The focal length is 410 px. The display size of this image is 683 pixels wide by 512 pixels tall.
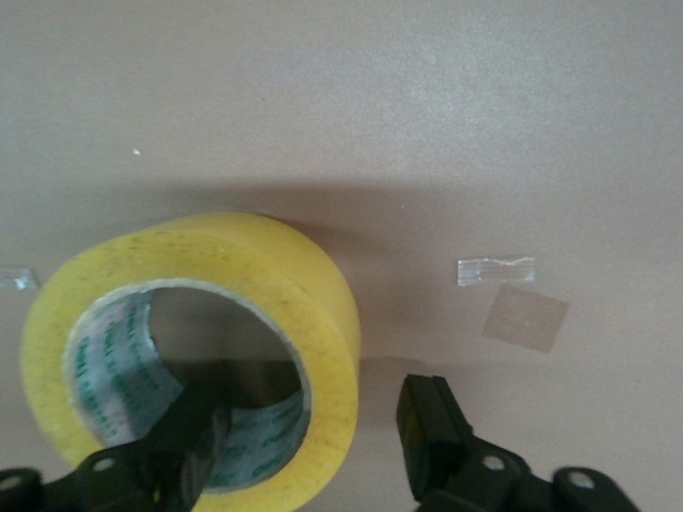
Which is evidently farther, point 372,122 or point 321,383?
point 372,122

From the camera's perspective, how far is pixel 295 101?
0.506 feet

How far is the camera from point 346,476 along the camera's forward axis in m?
0.192

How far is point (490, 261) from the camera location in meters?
0.164

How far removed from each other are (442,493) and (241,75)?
148mm

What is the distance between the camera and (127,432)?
0.139 meters

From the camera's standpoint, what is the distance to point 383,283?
0.554 feet

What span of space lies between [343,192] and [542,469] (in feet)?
0.504

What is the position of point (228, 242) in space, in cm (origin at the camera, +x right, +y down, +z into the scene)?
(-3.1, -0.4, 11.1)

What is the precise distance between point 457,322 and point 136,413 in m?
0.127

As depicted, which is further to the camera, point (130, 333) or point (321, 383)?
point (130, 333)

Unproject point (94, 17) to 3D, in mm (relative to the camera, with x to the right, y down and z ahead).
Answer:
(-92, -89, 151)

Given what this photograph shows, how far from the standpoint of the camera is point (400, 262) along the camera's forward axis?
0.167m

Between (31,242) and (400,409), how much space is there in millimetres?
166

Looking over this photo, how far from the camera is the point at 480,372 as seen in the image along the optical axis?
0.577ft

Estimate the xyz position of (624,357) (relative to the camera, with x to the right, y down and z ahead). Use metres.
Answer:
(0.117, 0.042, 0.171)

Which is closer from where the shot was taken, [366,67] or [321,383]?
[321,383]

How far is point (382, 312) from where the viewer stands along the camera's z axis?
172 mm

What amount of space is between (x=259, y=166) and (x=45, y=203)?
3.62 inches

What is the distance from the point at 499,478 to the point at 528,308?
0.089 metres

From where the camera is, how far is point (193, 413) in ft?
0.403
